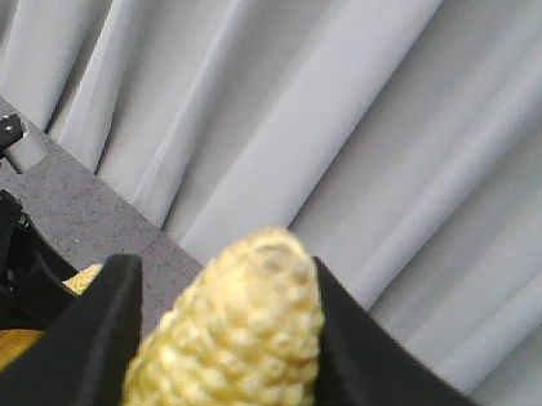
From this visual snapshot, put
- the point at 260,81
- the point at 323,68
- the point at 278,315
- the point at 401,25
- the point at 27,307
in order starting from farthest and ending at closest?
the point at 260,81, the point at 323,68, the point at 401,25, the point at 27,307, the point at 278,315

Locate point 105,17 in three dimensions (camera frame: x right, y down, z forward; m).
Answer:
(-0.198, -0.223, 0.743)

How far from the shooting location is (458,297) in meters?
0.69

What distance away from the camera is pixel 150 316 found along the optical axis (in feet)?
2.28

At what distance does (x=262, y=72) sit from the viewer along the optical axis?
2.162 ft

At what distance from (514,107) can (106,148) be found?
484 millimetres

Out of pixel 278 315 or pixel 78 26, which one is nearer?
pixel 278 315

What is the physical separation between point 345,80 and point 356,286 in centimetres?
22.4

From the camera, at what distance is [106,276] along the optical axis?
0.344ft

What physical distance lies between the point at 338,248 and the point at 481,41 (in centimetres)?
27.1

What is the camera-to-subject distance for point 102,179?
2.651ft

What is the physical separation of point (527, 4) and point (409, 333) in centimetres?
36.5

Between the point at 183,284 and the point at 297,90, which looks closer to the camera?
the point at 297,90

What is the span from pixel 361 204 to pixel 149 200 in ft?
0.86

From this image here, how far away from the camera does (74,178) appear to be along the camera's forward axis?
0.79 metres

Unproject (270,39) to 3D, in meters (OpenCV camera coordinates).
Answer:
(0.000, -0.165, 0.637)

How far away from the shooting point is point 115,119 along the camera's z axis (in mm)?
779

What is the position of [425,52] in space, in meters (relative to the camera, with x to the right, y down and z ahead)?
(0.139, -0.137, 0.585)

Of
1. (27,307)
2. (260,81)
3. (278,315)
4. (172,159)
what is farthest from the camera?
(172,159)

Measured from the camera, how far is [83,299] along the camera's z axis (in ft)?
0.32

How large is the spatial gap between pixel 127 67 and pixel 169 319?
671mm

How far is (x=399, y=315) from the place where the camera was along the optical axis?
2.370 feet
